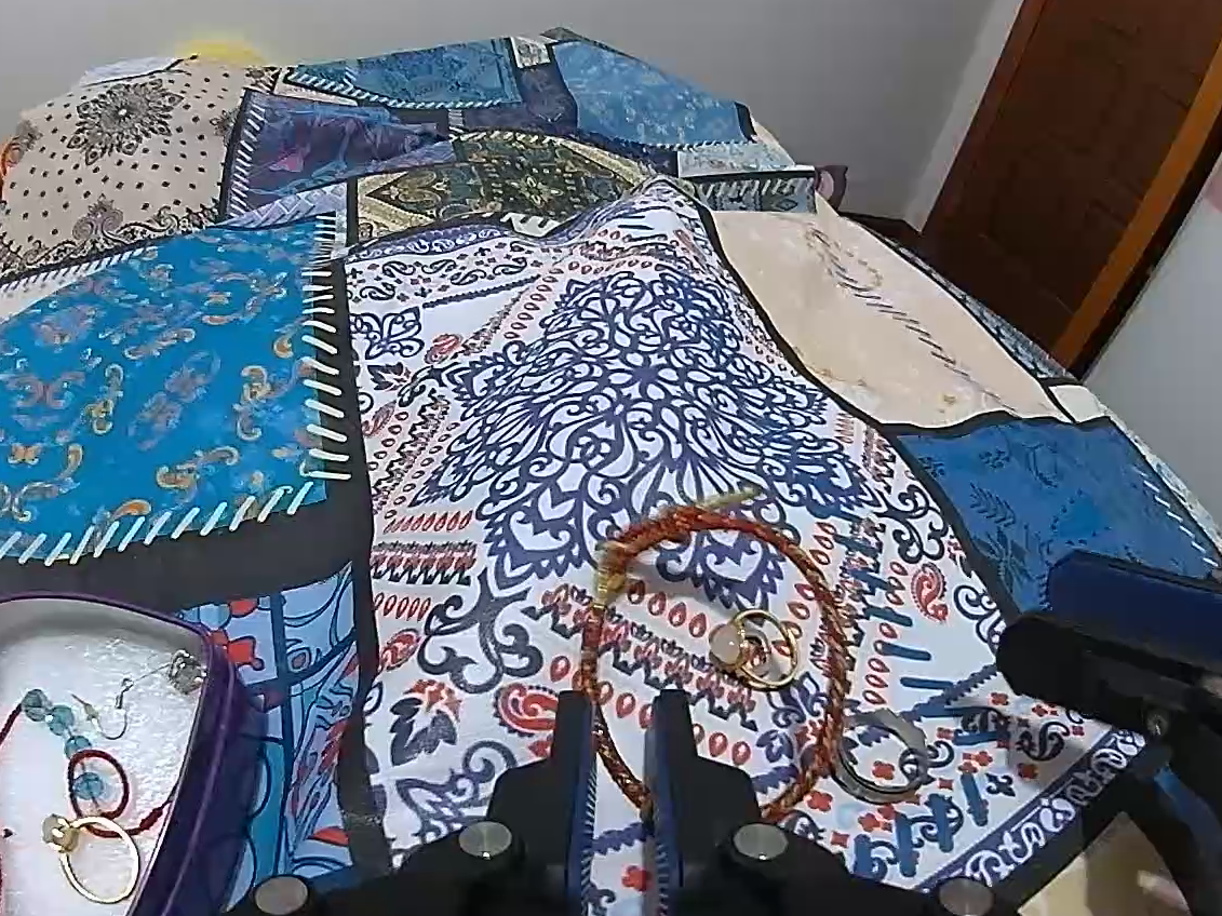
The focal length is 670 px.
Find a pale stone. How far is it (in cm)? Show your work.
Location: (761, 651)
Edge pixels: (717, 628), (797, 668)
Span in pixels = √((797 - 717)² + (668 - 628)²) = 89 px
Real span ≈ 2.1 cm
Distance = focal length · real span / span in pixels = 670 · 2.1 / 89 = 15.8 cm
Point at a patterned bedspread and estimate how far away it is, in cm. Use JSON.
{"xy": [627, 371], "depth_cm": 18.2}
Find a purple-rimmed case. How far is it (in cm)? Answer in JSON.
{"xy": [215, 781], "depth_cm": 11.4}
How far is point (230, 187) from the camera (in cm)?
40.7
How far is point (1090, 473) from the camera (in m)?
0.227
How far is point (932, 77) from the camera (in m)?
1.508
